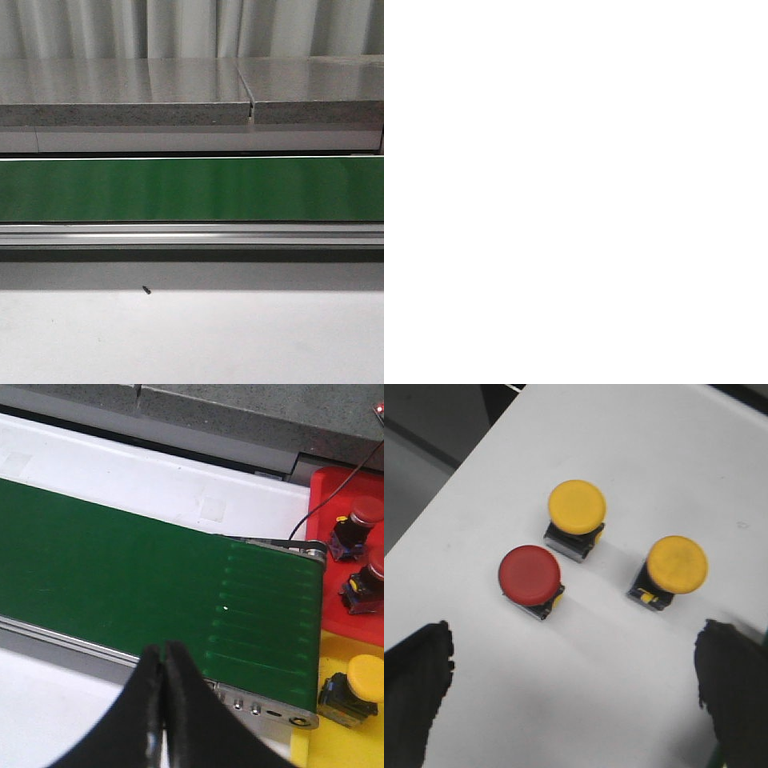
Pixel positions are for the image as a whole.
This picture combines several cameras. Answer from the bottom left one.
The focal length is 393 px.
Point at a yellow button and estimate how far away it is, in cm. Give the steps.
Pixel: (364, 684)
Edges: (367, 701), (376, 656)
Apparent size = √((376 − 367)² + (701 − 656)²) = 46 px
Actual size ≈ 3.7 cm
Depth = focal length × actual size ÷ apparent size = 393 × 3.7 ÷ 46 = 31.6 cm
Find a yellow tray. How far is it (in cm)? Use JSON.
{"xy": [379, 745], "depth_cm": 34.7}
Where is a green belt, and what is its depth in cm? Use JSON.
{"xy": [107, 569], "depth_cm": 36.0}
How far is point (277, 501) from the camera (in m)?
0.530
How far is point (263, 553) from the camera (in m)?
0.380
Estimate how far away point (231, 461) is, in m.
0.566
